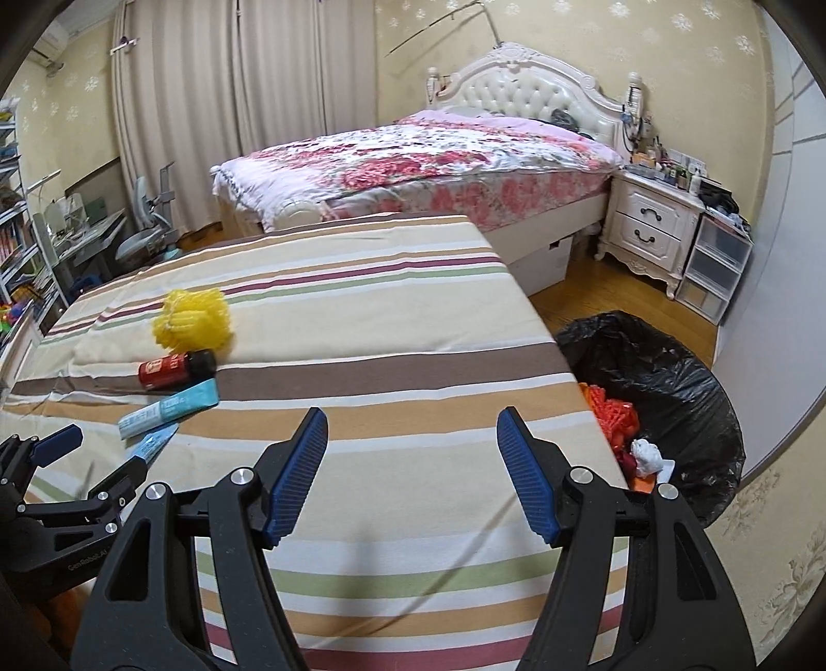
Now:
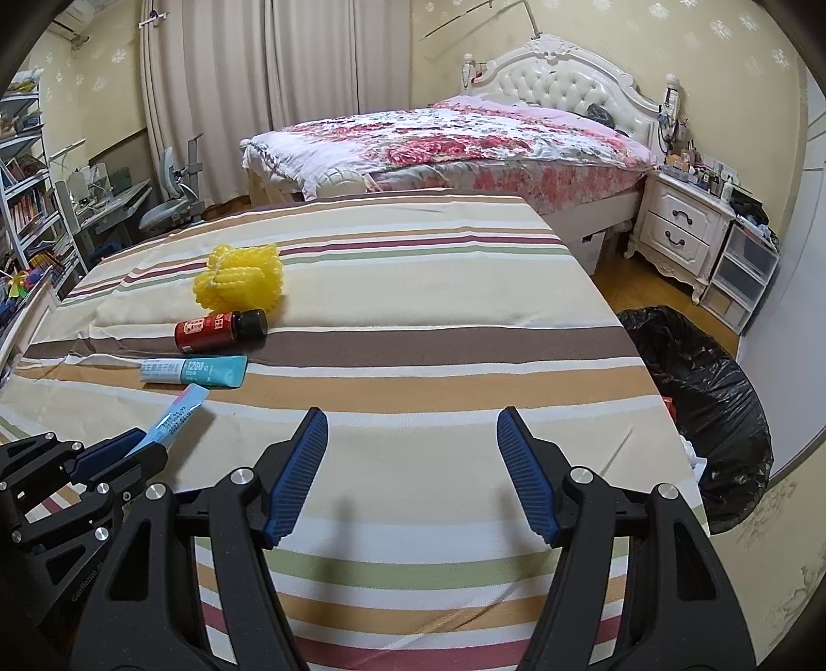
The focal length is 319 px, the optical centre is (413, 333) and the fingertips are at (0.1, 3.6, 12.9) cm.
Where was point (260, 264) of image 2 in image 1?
[207, 307]
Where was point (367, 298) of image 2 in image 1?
[301, 333]
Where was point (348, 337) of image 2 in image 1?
[282, 371]
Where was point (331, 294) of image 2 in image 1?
[271, 331]
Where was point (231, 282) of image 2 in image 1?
[182, 325]
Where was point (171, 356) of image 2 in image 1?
[138, 393]
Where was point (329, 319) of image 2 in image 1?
[267, 355]
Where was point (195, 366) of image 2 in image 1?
[170, 399]
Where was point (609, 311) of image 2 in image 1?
[540, 327]
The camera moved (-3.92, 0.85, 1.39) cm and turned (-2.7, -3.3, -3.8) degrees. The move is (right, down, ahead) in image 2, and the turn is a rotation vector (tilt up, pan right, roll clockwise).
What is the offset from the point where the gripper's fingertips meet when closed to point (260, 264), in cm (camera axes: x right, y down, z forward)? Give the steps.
In image 1: (207, 307)
Lens distortion: too large to triangulate
Depth by eye ≈ 20.4 cm
Right of the camera ≈ -10.8 cm
Down from the camera ≈ -4.9 cm
From the fingertips = (right, down, depth) - fingertips = (-10.8, -4.9, 20.4) - (0.1, 3.6, 12.9) = (-10.9, -8.5, 7.5) cm
Between the fingers? no
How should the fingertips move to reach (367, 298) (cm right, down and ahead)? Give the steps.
In image 1: (301, 333)
Lens distortion: too large to triangulate
Depth by eye ≈ 23.1 cm
Right of the camera = (x - centre x) × depth / focal length = (367 - 413) × 23.1 / 319 = -3.3 cm
Down from the camera = (y - centre y) × depth / focal length = (298 - 333) × 23.1 / 319 = -2.5 cm
From the fingertips = (right, down, depth) - fingertips = (-3.3, -2.5, 23.1) - (0.1, 3.6, 12.9) = (-3.4, -6.1, 10.2) cm
Between the fingers? no
